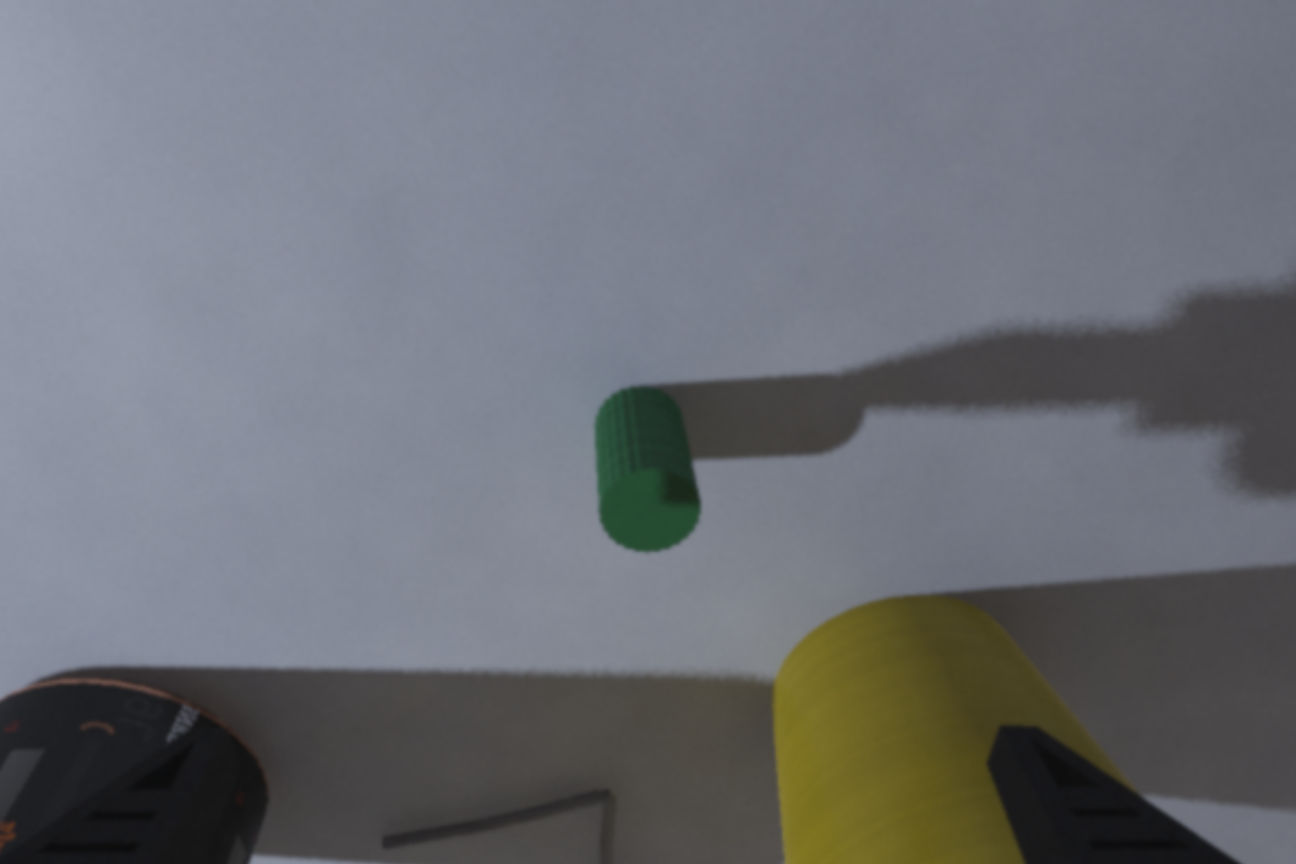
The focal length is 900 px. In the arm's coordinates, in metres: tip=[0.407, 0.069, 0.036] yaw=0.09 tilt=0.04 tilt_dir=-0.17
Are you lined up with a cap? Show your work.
Cap: at (645, 471)
Going straight down, the gripper lands at: (595, 414)
Error right in the image ≈ 0.008 m
Error up in the image ≈ 0.005 m (as if seen from straight overhead; perspective puts the point's pixel below the landing spot)
Image right, in the arm's axes = (cos(yaw), sin(yaw)) = (cos(0.09), sin(0.09)) = (0.996, 0.090)
Image up, in the arm's axes = (-sin(yaw), cos(yaw)) = (-0.090, 0.996)
Move = error right × image right + error up × image up = 0.008 × (0.996, 0.090) + 0.005 × (-0.090, 0.996) = (0.008, 0.006) m
Target = tip + move = (0.407, 0.069) + (0.008, 0.006) = (0.415, 0.075) m
Length of the move = √(0.008² + 0.006²) = 0.010 m
Lined up (within 0.02 m)? 0.010 < 0.02, so yes
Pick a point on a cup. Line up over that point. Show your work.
Cup: at (917, 840)
Going straight down, the gripper lands at: (595, 414)
Error right in the image ≈ 0.049 m
Error up in the image ≈ -0.044 m
Image right, in the arm's axes = (cos(yaw), sin(yaw)) = (cos(0.09), sin(0.09)) = (0.996, 0.090)
Image up, in the arm's axes = (-sin(yaw), cos(yaw)) = (-0.090, 0.996)
Move = error right × image right + error up × image up = 0.049 × (0.996, 0.090) + (-0.044) × (-0.090, 0.996) = (0.053, -0.039) m
Target = tip + move = (0.407, 0.069) + (0.053, -0.039) = (0.460, 0.030) m
Length of the move = √(0.053² + (-0.039)²) = 0.066 m
Lined up before moving (within 0.02 m)? 0.066 ≥ 0.02, so no
